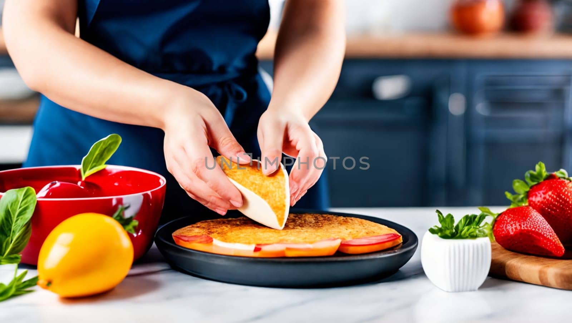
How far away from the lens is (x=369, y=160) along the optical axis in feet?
9.50

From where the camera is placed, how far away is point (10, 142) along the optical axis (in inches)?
106

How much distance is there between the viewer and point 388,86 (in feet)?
9.28

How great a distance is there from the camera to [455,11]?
323 centimetres

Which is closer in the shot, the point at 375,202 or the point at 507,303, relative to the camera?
the point at 507,303

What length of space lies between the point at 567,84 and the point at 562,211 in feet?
7.64

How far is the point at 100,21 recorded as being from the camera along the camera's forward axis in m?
1.10

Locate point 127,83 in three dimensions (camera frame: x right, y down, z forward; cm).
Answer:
(-25, -12, 88)

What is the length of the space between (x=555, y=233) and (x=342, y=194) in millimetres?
2033

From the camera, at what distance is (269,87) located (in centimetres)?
136

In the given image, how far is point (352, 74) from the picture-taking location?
283 centimetres

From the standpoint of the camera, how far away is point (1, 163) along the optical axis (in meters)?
2.63

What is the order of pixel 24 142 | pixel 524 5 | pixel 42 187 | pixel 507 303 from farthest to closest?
pixel 524 5 → pixel 24 142 → pixel 42 187 → pixel 507 303

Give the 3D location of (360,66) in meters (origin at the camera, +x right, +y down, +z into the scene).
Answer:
(0.38, -0.48, 2.83)

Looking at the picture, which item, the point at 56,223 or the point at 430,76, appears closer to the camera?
the point at 56,223

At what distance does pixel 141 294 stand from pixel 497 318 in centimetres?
42

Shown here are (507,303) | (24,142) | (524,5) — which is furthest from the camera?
(524,5)

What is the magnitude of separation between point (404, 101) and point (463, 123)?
1.10ft

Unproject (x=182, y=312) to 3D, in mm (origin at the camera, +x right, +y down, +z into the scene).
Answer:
(-116, 170, 633)

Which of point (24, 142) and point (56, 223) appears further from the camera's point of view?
point (24, 142)

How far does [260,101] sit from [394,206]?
1.89 metres

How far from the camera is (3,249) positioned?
0.70 meters

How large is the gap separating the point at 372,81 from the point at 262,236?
217 cm
